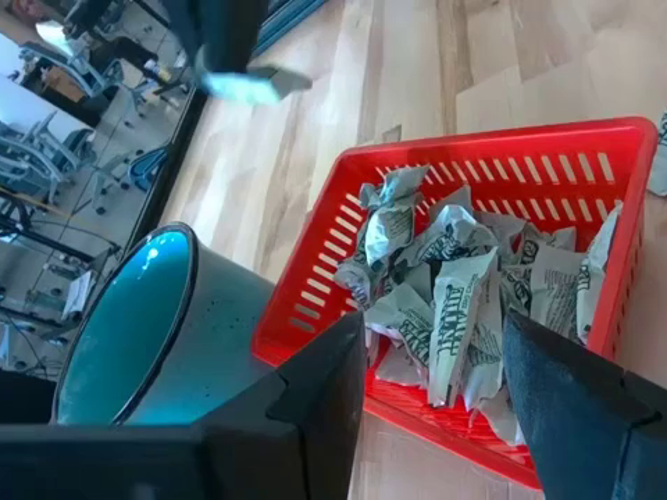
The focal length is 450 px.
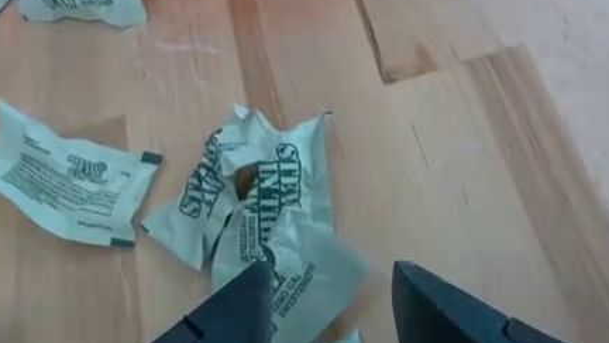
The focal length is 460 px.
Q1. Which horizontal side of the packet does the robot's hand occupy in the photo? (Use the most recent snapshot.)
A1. right

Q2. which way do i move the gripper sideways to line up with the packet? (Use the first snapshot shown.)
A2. right

